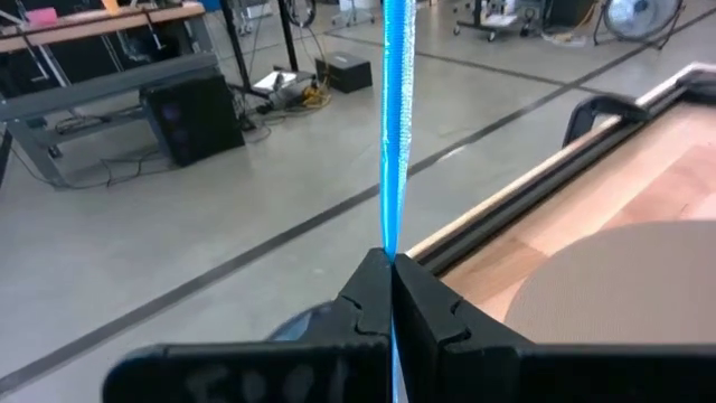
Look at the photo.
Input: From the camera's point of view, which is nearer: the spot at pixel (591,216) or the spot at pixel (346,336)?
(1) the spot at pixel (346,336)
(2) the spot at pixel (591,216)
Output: 1
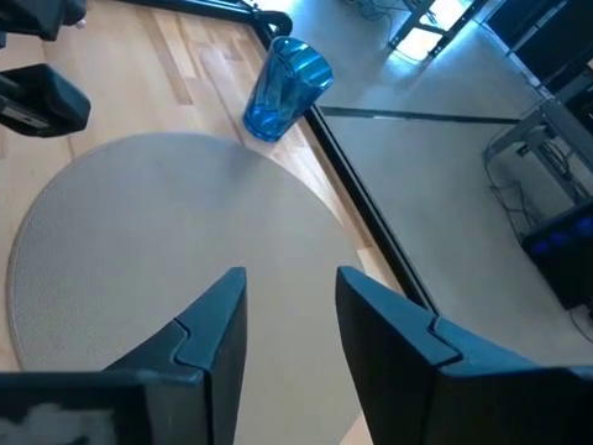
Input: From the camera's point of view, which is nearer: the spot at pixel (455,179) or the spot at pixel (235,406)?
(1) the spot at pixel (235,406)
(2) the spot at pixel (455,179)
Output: 1
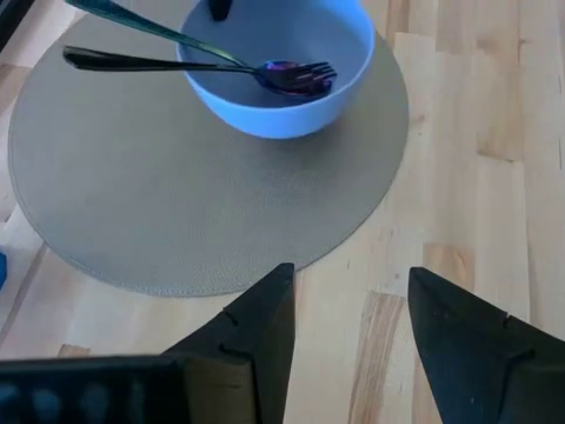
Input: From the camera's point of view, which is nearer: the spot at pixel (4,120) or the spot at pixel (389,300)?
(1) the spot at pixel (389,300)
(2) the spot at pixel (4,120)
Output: 1
